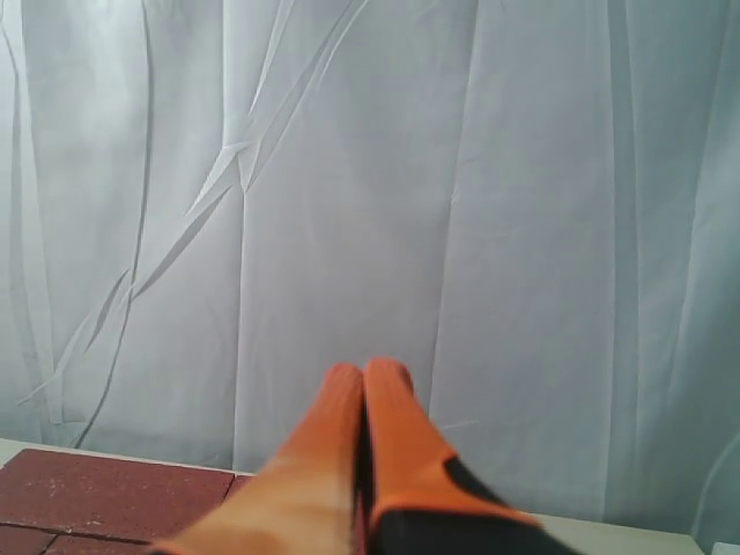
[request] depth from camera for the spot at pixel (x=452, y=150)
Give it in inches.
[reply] 25.5
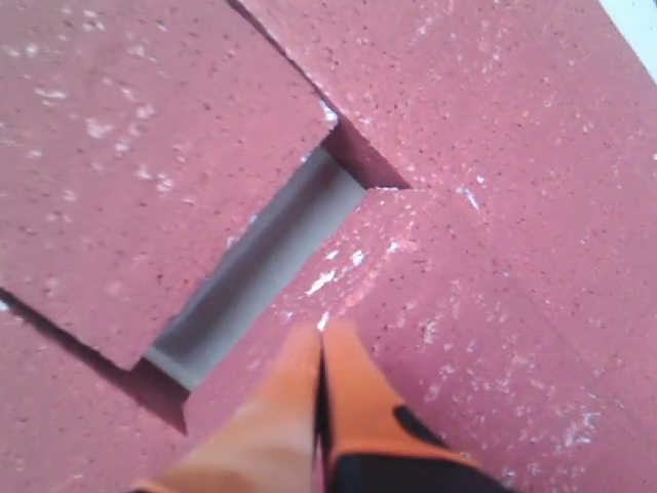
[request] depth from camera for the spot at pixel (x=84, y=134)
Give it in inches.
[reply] 6.5
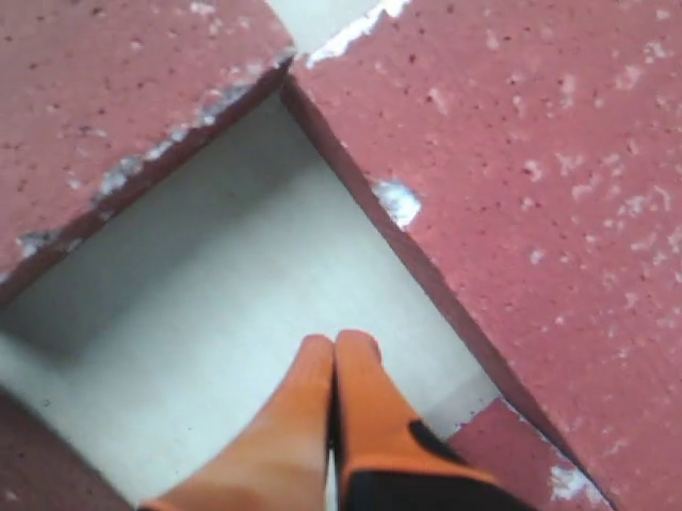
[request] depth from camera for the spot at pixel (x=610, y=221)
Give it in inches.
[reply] 5.3
